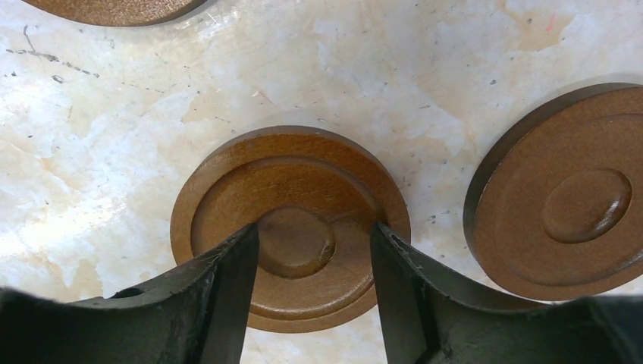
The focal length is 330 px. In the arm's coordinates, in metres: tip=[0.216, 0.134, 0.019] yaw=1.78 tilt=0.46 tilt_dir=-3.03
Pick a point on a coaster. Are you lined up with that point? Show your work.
Coaster: at (291, 178)
Spot straight below the gripper: (312, 225)
Gap right in the image ≈ -0.009 m
Gap up in the image ≈ 0.023 m
Image right, in the arm's axes = (cos(yaw), sin(yaw)) = (cos(1.78), sin(1.78)) = (-0.208, 0.978)
Image up, in the arm's axes = (-sin(yaw), cos(yaw)) = (-0.978, -0.208)
Move = gap right × image right + gap up × image up = -0.009 × (-0.208, 0.978) + 0.023 × (-0.978, -0.208) = (-0.021, -0.014) m
Target = tip + move = (0.216, 0.134) + (-0.021, -0.014) = (0.195, 0.120) m
Distance to move = √((-0.021)² + (-0.014)²) = 0.025 m
Lined up (within 0.02 m)? 0.025 ≥ 0.02, so no
